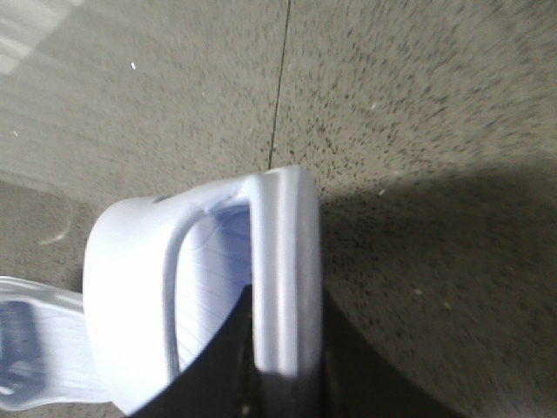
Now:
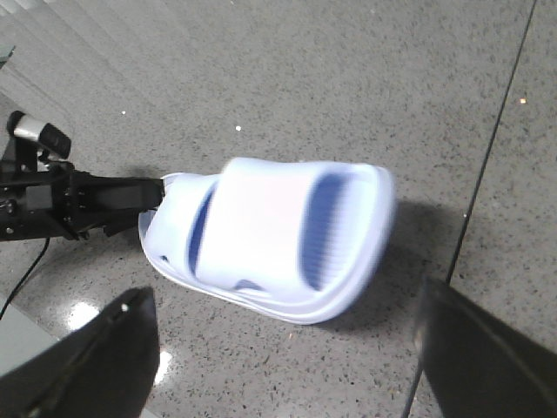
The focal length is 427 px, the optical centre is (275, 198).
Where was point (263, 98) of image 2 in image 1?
[114, 166]
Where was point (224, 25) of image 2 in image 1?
[84, 91]
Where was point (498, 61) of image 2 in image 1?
[268, 76]
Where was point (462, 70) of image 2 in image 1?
[244, 95]
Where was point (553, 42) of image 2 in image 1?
[306, 39]
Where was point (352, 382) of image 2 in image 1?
out of view
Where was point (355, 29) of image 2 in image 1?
[169, 68]
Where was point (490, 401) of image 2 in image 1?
on the gripper
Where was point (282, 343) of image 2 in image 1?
out of view
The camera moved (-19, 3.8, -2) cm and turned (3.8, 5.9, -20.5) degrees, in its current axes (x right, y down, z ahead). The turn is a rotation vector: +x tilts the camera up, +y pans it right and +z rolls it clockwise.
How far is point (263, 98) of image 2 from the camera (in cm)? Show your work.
Match in image 1: (114, 166)
Lens distortion: small
With the camera's turn undone = (114, 166) rotated by (-3.8, -5.9, 20.5) degrees = (81, 129)
Shift in x = 81 - 263 = -182 px
Pixels from centre = 81 - 275 = -194 px
Depth = (focal length * move right - pixels from centre * move ahead) / shift = (427 * (-19) - (-194) * (-2)) / (-182) = (-8113 - 388) / (-182) = -8501 / (-182) = 46.7 cm
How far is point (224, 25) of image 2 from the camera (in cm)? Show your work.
Match in image 1: (84, 91)
Lens distortion: small
With the camera's turn undone = (84, 91) rotated by (-3.8, -5.9, 20.5) degrees = (81, 47)
Shift in x = 81 - 224 = -143 px
Pixels from centre = 81 - 275 = -194 px
Depth = (focal length * move right - pixels from centre * move ahead) / shift = (427 * (-19) - (-194) * (-2)) / (-143) = (-8113 - 388) / (-143) = -8501 / (-143) = 59.4 cm
